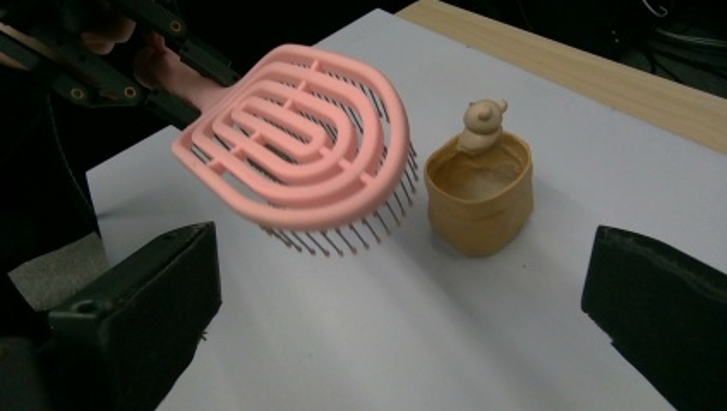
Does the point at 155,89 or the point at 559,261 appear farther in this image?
the point at 559,261

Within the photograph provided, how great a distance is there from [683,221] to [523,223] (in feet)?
0.392

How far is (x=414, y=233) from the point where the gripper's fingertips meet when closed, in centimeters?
22.3

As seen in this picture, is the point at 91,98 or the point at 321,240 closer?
the point at 91,98

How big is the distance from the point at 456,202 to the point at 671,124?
11.15 inches

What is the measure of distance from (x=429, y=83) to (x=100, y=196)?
43.4 centimetres

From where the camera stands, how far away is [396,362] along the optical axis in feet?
0.882

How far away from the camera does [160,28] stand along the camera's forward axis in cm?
18.7

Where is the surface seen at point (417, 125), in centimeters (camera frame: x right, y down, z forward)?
(6.1, -8.9, 41.6)

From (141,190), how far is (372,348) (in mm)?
351

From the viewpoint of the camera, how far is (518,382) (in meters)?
0.244

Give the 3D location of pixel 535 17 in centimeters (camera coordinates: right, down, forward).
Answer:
(62.9, -68.3, 134.6)

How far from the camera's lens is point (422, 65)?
1.592 ft

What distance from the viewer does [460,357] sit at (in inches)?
10.31

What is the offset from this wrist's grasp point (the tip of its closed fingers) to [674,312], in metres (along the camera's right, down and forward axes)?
(0.048, 0.013, -0.044)

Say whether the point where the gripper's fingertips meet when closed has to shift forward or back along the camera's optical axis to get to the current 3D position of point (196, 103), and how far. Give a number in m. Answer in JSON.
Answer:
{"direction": "forward", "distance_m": 0.088}

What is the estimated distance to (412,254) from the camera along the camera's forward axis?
320 mm

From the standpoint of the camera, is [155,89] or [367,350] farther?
[367,350]

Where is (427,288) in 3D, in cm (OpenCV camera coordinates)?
(5.2, 6.7, 29.8)

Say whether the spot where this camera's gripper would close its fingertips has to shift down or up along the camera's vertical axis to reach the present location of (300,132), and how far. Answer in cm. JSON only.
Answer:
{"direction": "up", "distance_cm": 3.4}

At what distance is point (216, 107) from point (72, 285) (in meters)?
1.475

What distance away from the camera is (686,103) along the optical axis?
38.0cm

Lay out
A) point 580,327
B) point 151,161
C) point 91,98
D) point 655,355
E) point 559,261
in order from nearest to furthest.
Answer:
point 655,355 → point 91,98 → point 580,327 → point 559,261 → point 151,161

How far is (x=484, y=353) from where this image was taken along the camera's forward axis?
10.21 inches

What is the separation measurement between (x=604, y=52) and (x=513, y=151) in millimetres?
1441

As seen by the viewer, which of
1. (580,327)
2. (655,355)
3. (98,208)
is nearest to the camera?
(655,355)

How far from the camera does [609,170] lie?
32.8cm
